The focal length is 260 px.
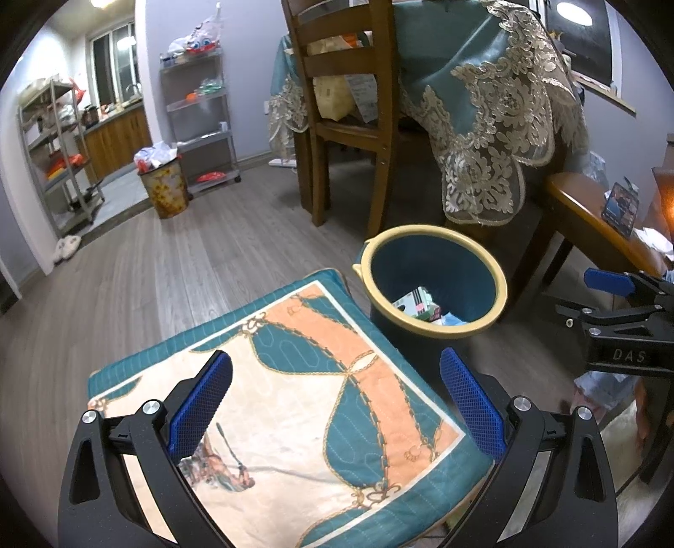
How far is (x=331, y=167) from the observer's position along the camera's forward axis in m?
1.464

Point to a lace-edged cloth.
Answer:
(497, 127)

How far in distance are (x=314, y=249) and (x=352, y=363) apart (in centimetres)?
59.7

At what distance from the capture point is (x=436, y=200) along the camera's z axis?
1.150 metres

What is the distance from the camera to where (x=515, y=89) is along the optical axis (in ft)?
0.794

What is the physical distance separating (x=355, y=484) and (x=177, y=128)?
1.660 meters

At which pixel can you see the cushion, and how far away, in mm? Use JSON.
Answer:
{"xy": [295, 401], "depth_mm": 297}

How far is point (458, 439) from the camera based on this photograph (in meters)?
0.241

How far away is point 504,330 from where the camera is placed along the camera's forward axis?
61.4cm

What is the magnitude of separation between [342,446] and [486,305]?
13.32 inches

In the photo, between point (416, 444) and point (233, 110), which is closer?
point (416, 444)

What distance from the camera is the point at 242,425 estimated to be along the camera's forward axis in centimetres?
27.1

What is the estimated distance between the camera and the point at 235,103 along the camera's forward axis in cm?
122.8

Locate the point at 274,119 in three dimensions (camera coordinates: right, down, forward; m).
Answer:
(-0.224, -0.564, 0.781)

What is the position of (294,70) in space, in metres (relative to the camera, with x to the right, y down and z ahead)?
(-0.143, -0.684, 0.641)

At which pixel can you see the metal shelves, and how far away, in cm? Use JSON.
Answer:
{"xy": [202, 106], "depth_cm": 109.5}

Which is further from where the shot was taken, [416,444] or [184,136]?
[184,136]

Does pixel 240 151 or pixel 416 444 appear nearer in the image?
pixel 416 444

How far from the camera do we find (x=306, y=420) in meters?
0.279

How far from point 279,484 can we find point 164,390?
213mm
